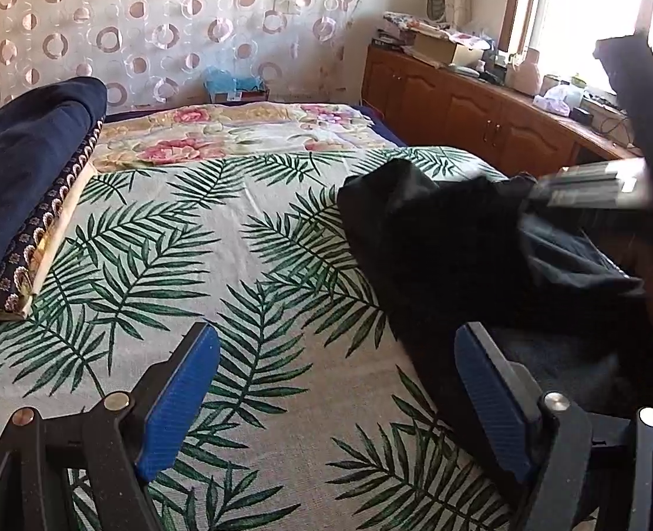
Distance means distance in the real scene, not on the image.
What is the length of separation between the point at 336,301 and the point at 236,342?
74mm

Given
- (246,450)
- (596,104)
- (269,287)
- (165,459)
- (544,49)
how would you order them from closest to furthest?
(165,459) → (246,450) → (269,287) → (596,104) → (544,49)

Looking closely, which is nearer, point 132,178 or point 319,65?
point 132,178

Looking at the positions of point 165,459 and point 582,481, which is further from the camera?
point 165,459

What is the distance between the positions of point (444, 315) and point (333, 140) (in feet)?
3.381

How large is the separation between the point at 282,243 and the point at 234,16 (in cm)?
188.0

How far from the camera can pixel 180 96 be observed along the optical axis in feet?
5.664

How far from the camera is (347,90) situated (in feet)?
6.852

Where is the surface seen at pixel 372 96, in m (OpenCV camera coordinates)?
(0.281, -1.038, 2.054)

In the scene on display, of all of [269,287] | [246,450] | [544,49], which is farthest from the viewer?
[544,49]

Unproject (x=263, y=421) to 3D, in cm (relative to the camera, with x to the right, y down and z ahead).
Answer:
(-3.2, 8.0, 17.3)

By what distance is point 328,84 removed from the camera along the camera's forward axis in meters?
2.014

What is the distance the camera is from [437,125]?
1.646 metres

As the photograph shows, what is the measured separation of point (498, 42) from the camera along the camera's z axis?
1559 millimetres

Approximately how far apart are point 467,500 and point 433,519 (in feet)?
0.071

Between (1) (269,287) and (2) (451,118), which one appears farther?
(2) (451,118)

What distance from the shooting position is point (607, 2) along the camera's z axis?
971 millimetres

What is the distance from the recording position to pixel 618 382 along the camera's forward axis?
186mm

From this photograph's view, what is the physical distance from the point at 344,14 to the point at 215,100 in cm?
92.2

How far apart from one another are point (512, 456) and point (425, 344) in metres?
0.151

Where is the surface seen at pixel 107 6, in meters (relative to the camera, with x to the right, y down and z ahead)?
(-1.127, -1.269, 1.227)

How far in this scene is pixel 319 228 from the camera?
12.08 inches

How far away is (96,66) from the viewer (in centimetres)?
140.6
